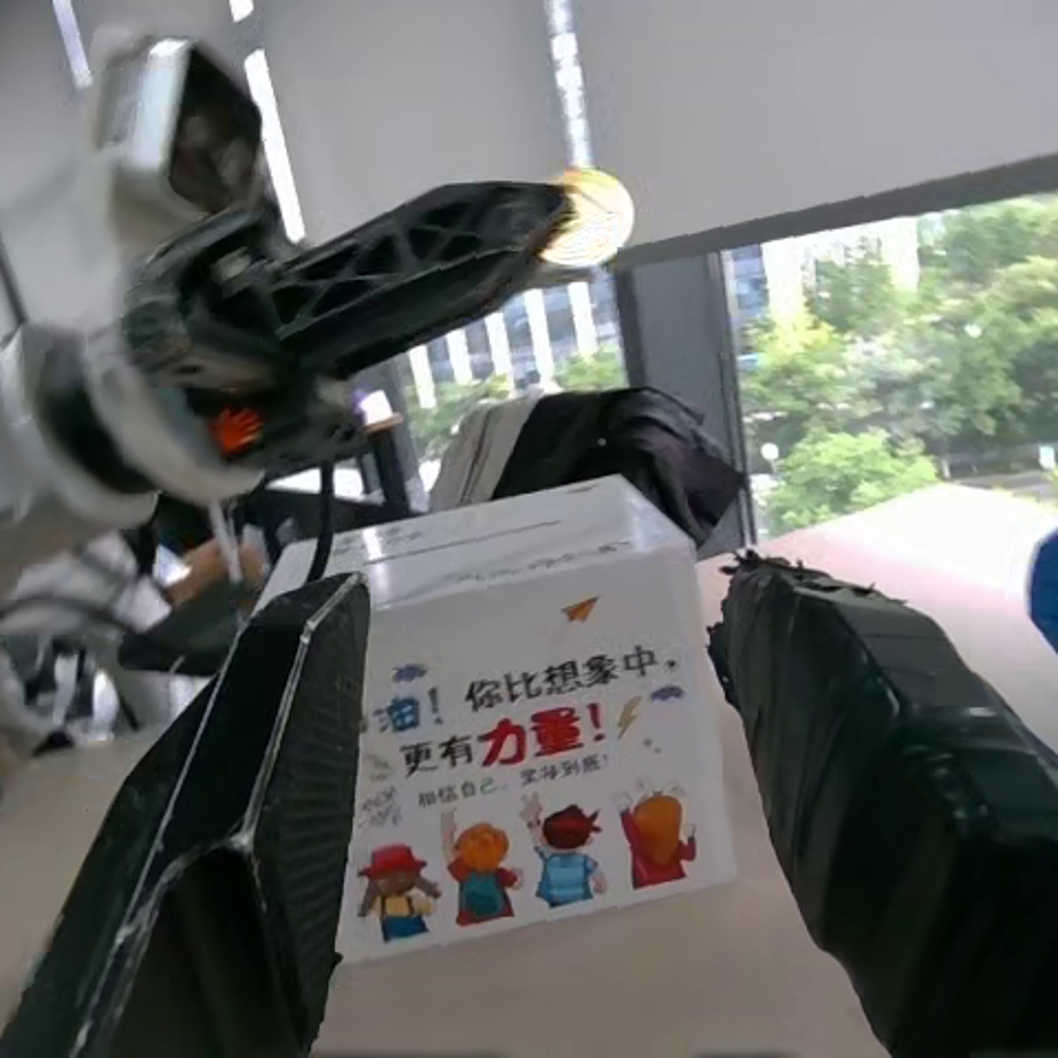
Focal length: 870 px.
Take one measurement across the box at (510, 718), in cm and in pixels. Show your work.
Actual size ≈ 17.4 cm
Endpoints: (477, 509), (543, 920)
Apparent size = sqrt((543 - 477)^2 + (920 - 509)^2) = 416 px
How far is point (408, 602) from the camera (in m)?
0.303
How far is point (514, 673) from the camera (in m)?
0.314
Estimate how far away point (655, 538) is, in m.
0.318
